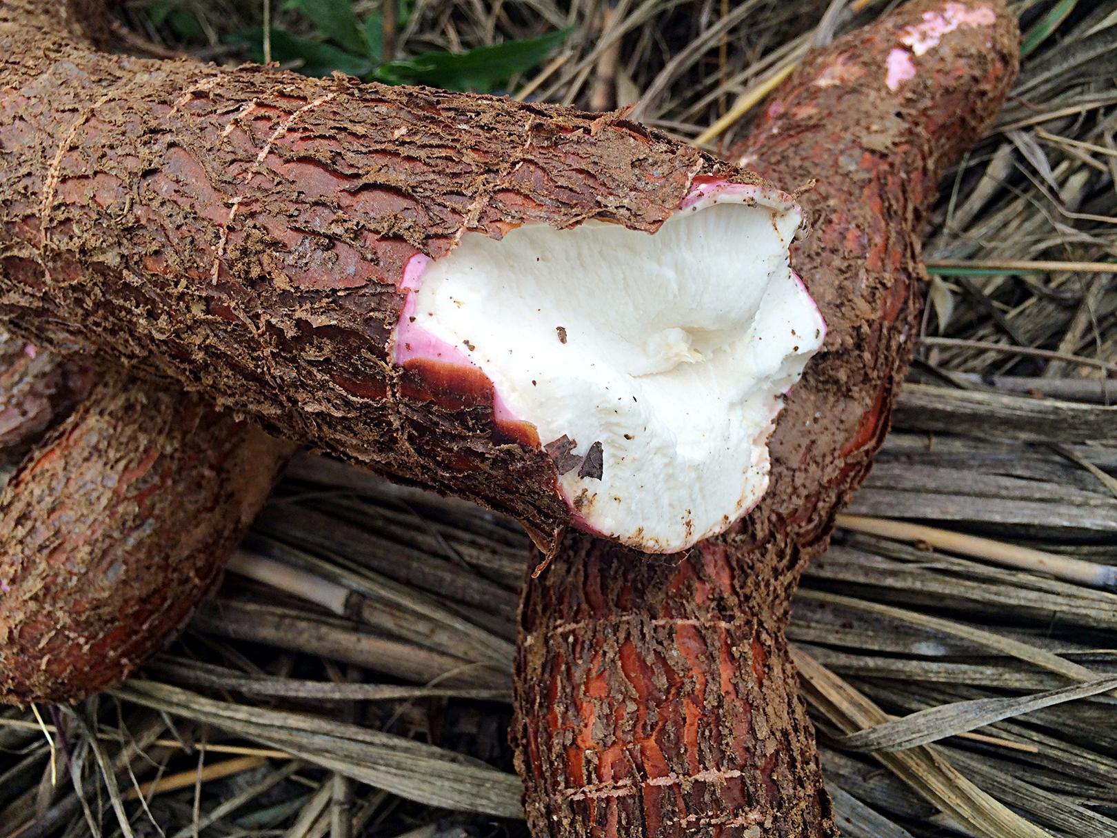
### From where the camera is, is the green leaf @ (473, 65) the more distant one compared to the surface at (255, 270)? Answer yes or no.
yes

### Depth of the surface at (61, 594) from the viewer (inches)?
6.8 in from the camera.

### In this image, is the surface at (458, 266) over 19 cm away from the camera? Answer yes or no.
no

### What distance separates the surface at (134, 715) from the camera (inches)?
Looks like 8.0 in.

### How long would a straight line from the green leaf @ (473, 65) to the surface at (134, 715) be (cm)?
The distance is about 14.8 cm.

